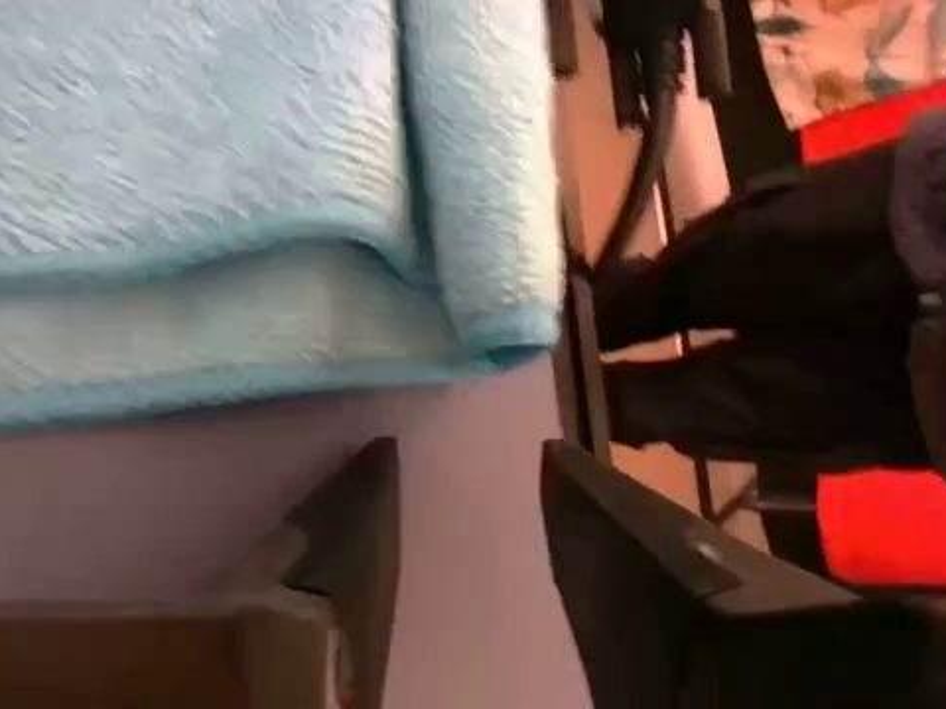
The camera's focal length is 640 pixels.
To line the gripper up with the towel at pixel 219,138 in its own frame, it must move 2 inches up.
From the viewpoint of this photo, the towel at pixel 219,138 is 3 inches away.
